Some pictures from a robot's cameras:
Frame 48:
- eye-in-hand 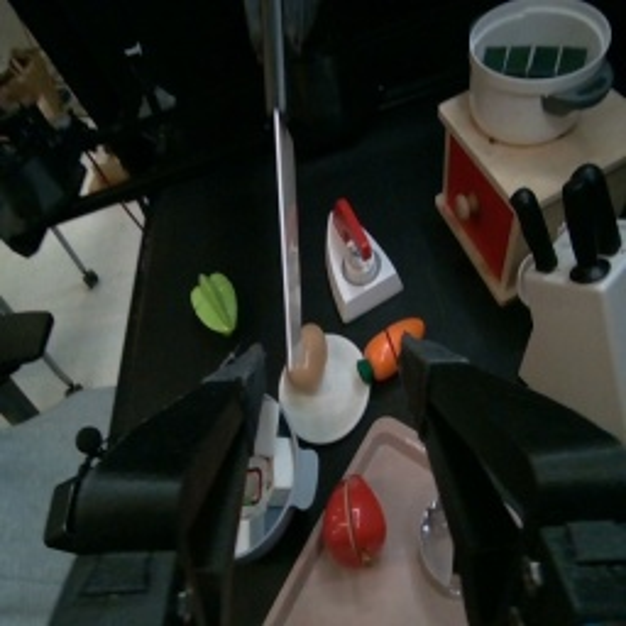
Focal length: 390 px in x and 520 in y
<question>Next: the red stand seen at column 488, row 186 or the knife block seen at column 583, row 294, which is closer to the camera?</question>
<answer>The knife block is closer to the camera.</answer>
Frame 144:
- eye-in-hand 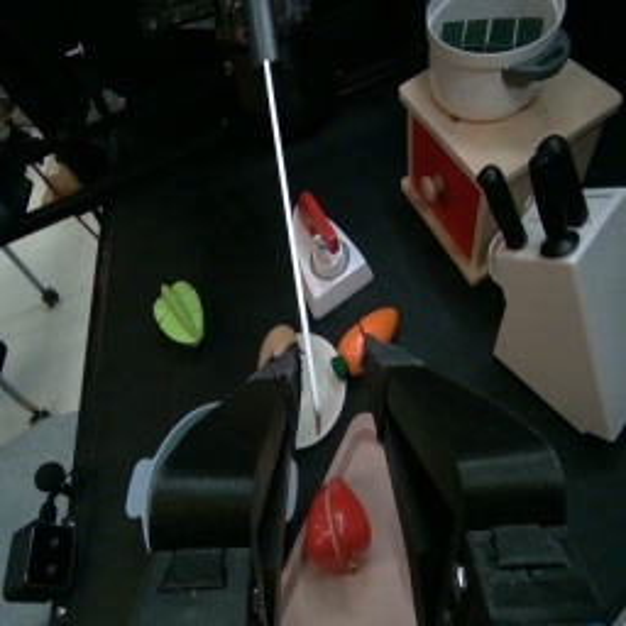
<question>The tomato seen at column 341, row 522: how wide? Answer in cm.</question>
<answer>Probably around 5.0 cm.</answer>
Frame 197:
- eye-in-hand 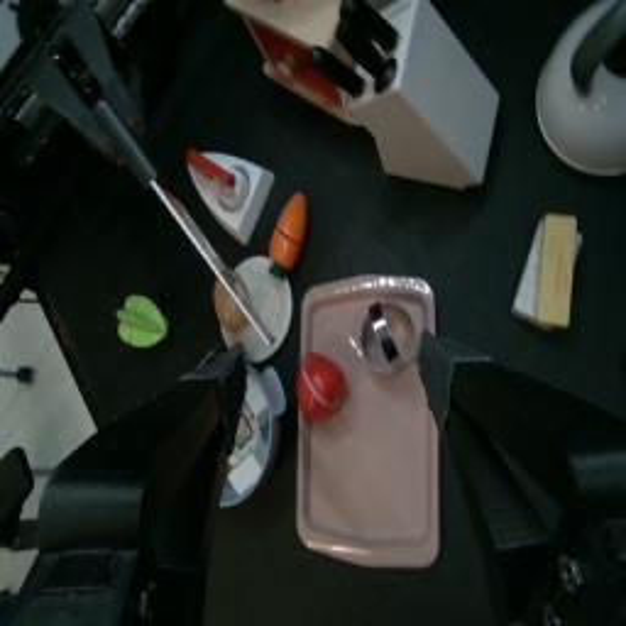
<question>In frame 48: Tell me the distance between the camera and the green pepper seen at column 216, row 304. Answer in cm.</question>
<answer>It's about 47.1 cm away.</answer>
